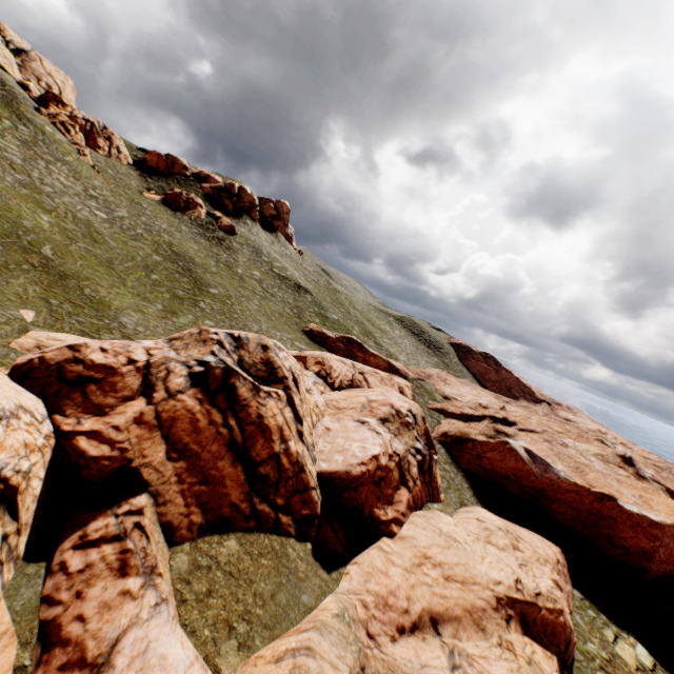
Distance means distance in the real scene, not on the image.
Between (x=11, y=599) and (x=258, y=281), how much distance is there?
43.1 meters

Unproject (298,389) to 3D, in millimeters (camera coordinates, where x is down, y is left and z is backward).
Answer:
(3896, 2873, -25188)

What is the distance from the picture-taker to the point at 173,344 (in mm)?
20531

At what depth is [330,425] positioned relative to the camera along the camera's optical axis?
26.9m

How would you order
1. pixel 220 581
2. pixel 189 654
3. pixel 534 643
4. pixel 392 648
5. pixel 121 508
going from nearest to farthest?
pixel 189 654 → pixel 121 508 → pixel 220 581 → pixel 392 648 → pixel 534 643

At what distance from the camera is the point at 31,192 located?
101 feet

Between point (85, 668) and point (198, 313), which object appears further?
point (198, 313)

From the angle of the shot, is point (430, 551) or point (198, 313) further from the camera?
point (198, 313)

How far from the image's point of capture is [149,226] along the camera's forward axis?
142 ft

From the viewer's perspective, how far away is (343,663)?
13.2 metres

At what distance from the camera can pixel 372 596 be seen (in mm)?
17781

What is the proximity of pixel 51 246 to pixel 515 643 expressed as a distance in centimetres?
4182

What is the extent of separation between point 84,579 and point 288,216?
7250 cm

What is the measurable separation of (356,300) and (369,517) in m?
58.9

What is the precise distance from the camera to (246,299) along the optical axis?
4275 centimetres

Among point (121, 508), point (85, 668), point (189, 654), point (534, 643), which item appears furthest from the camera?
point (534, 643)

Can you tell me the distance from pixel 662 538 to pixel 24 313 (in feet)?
191

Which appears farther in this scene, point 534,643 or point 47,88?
point 47,88

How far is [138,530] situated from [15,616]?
12.6 ft

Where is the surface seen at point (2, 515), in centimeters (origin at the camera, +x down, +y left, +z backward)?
(594, 1112, -1121)

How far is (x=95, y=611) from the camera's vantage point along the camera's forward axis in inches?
455

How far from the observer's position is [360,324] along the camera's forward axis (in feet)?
205

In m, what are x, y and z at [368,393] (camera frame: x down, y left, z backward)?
(5.62, -3.10, -33.59)
